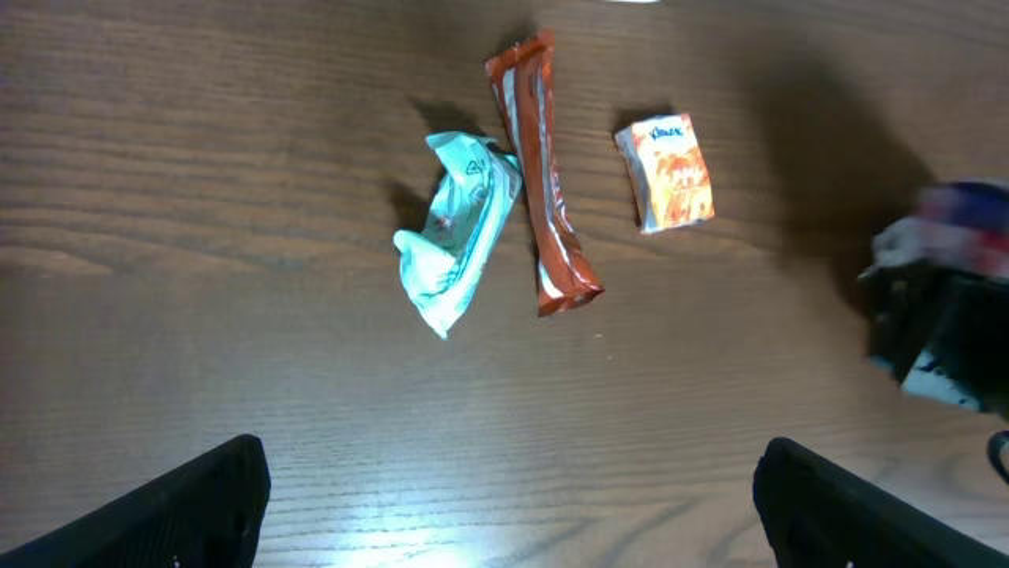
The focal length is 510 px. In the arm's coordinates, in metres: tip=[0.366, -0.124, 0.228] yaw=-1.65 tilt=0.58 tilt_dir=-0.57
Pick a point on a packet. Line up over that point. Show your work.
Packet: pixel (521, 70)
Where the gripper would land: (396, 356)
Gap right in the picture ~ 0.068 m
Gap up in the picture ~ 0.177 m
Picture right, in the arm's axes = (cos(yaw), sin(yaw)) = (cos(-1.65), sin(-1.65)) = (-0.079, -0.997)
Picture up, in the arm's axes = (-sin(yaw), cos(yaw)) = (0.997, -0.079)
Move = gap right * picture right + gap up * picture up = 0.068 * (-0.079, -0.997) + 0.177 * (0.997, -0.079) = (0.171, -0.082) m
Goal = tip + move = (0.366, -0.124) + (0.171, -0.082) = (0.537, -0.206) m
Distance to move = sqrt(0.171**2 + (-0.082)**2) = 0.190 m
Already lined up (within 0.02 m)? 0.190 >= 0.02, so no
